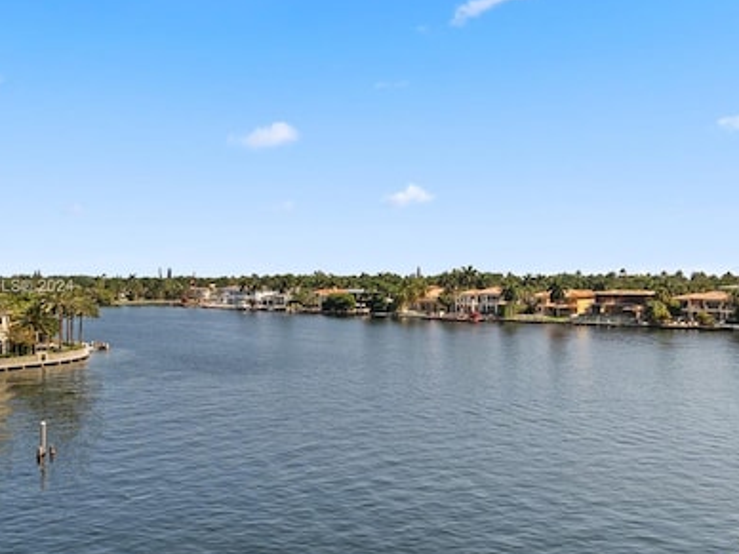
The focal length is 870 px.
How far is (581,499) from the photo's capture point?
1166 inches

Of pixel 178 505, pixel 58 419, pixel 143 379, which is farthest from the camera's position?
pixel 143 379

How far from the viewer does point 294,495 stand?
101 feet

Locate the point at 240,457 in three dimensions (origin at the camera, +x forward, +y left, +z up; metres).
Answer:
(37.35, 5.39, -7.67)

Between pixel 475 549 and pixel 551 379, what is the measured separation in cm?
4084

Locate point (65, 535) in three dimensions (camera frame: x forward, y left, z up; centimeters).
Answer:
(2680, 904, -776)

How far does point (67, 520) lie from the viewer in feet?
93.3

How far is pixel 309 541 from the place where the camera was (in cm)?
2568

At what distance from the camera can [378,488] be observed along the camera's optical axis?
31.7 metres

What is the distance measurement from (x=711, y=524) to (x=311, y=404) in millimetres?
29957

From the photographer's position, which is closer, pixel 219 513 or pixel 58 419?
pixel 219 513

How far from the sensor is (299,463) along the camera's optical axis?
35977 mm

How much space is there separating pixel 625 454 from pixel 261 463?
15.6 m

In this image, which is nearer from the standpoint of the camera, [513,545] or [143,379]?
[513,545]

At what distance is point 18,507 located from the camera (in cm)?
3026

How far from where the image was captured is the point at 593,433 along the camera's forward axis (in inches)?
1664

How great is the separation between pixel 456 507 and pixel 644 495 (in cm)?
680

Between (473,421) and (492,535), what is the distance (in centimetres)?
2047

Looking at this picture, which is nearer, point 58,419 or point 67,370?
point 58,419

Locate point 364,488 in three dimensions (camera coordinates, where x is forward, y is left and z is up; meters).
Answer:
(31.71, 0.15, -7.70)

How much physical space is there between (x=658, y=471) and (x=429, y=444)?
10.6 meters

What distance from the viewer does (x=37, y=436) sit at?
42.6 metres

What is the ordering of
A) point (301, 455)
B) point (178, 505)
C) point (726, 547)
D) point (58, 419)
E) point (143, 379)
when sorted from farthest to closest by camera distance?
point (143, 379) → point (58, 419) → point (301, 455) → point (178, 505) → point (726, 547)
